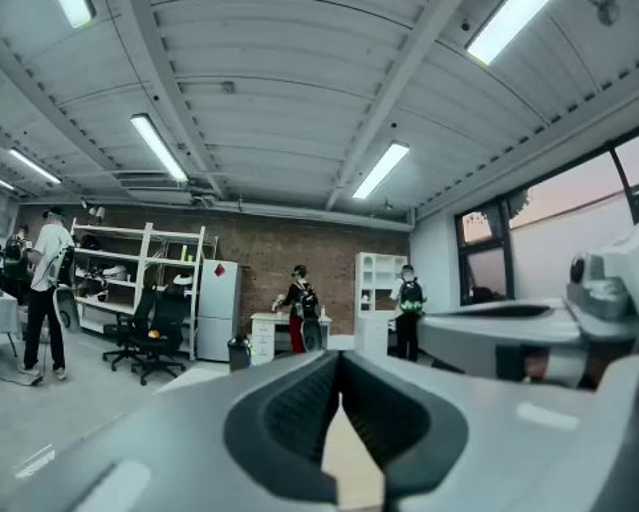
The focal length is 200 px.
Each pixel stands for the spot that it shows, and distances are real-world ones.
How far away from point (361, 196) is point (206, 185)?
8.815ft

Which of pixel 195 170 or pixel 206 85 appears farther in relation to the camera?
pixel 195 170

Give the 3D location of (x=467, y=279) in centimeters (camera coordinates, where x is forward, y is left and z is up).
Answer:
(285.9, -247.8, -40.5)

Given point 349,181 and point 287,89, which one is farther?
point 349,181

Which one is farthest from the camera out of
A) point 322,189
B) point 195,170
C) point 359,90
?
point 322,189

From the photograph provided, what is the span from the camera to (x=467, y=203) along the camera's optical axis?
2.718 meters

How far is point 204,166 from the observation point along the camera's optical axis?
7.926 feet

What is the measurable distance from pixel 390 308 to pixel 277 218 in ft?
9.012

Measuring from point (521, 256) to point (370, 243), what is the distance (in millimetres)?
2639

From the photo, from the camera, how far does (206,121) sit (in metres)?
1.843

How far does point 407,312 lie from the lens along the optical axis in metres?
2.611

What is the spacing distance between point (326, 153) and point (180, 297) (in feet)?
9.193

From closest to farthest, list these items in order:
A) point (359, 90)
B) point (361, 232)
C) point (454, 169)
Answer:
point (359, 90) → point (454, 169) → point (361, 232)

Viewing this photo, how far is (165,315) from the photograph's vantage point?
2325 mm

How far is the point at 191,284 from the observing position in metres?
2.797

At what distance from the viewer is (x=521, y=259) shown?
6.355ft

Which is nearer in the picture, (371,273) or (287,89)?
(287,89)

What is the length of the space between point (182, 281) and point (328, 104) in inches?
118.08

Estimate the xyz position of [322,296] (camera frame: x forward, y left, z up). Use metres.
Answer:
(3.626, -0.057, -0.743)

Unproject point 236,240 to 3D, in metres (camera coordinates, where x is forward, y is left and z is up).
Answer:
(3.522, 1.507, 0.273)

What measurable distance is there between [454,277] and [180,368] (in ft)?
14.210

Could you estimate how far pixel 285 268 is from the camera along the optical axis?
3593 millimetres

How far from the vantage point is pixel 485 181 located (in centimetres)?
215.6
